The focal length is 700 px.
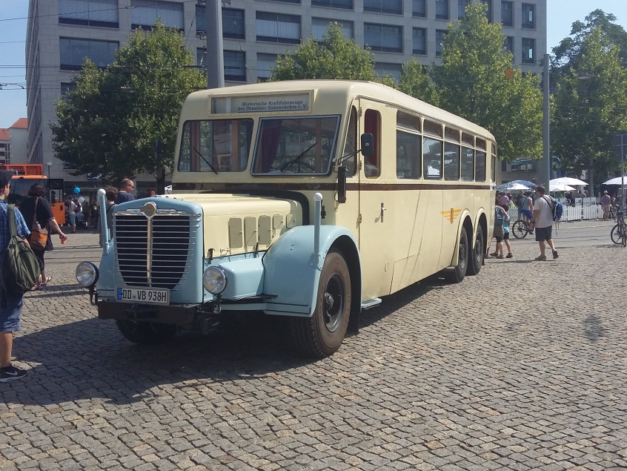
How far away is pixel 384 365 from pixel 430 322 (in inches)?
90.1

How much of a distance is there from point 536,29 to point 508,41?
319 centimetres

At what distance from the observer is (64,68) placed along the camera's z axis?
43.9 metres

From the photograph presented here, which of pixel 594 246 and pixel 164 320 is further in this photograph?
pixel 594 246

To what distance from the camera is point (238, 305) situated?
240 inches

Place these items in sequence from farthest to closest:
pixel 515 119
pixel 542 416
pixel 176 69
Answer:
pixel 515 119 > pixel 176 69 > pixel 542 416

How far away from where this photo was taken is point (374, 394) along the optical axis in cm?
566

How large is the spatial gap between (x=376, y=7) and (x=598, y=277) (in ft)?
144

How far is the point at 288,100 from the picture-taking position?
24.2 ft

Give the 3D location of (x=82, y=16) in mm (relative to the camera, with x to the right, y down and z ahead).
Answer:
(-14227, -13482, 43767)

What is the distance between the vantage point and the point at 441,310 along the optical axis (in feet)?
31.5

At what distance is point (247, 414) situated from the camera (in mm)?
5195

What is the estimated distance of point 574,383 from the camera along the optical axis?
6.00 m

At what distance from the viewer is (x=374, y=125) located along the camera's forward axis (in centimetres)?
779

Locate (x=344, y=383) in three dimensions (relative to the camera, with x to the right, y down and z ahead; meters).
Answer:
(0.27, 1.25, 5.99)

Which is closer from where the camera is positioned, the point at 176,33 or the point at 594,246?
the point at 594,246

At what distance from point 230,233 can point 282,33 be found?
150 feet

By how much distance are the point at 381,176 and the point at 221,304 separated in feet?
9.08

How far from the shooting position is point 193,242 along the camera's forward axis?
5925 millimetres

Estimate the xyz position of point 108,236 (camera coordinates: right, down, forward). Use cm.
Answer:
(-194, 1, 673)

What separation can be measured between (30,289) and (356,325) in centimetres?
320

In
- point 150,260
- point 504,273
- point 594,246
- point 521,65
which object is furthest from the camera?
point 521,65

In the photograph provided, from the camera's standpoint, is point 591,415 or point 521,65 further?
point 521,65
